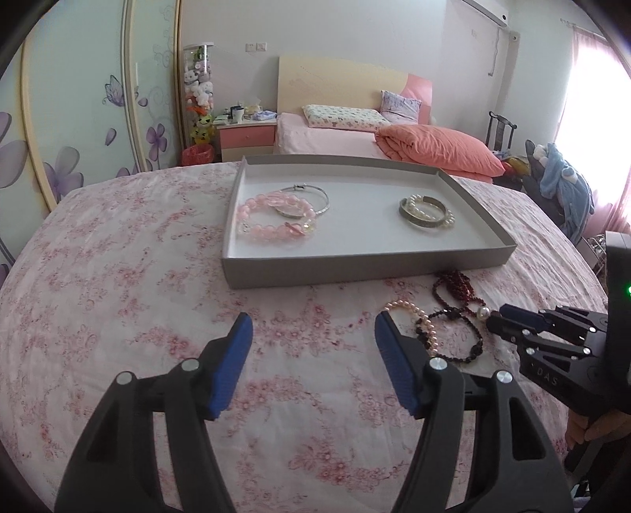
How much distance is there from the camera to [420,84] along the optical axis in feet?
5.698

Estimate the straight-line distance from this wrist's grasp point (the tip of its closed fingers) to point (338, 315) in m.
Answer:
0.055

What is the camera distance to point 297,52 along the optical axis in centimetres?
149.2

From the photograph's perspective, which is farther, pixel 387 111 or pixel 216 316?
pixel 387 111

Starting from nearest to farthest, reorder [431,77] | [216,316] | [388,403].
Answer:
[388,403] → [216,316] → [431,77]

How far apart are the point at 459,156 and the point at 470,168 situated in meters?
0.102

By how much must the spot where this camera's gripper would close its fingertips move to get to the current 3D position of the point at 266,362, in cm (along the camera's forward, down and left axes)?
(1.9, 3.5, 3.2)

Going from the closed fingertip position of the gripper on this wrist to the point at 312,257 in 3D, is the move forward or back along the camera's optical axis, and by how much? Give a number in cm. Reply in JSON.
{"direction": "forward", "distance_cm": 4.4}

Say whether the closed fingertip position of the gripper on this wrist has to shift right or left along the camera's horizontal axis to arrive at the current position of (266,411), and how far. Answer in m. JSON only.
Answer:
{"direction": "left", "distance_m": 0.029}

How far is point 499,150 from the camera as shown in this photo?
6.129 ft

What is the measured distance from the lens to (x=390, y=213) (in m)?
0.291

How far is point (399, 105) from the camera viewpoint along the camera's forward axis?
1761mm

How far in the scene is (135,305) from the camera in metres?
0.163

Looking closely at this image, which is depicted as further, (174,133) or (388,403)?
(174,133)

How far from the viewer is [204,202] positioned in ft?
0.914

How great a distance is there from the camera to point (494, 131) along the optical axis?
178.7 cm

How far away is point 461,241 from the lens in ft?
0.872

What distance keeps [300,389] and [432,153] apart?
1.221 m

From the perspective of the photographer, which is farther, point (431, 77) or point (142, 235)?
point (431, 77)

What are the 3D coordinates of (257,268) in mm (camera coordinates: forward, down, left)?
(175, 9, 42)

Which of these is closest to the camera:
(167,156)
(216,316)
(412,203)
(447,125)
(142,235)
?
(216,316)

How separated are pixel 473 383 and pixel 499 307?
0.621 ft

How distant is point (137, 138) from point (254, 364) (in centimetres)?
154.4

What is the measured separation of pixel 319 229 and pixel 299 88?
6.536 feet

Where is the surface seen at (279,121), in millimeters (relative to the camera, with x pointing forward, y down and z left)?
(1641, -1040, 270)

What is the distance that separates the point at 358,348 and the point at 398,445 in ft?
0.253

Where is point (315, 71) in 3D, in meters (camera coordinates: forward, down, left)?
(1.597, -1.557, -0.006)
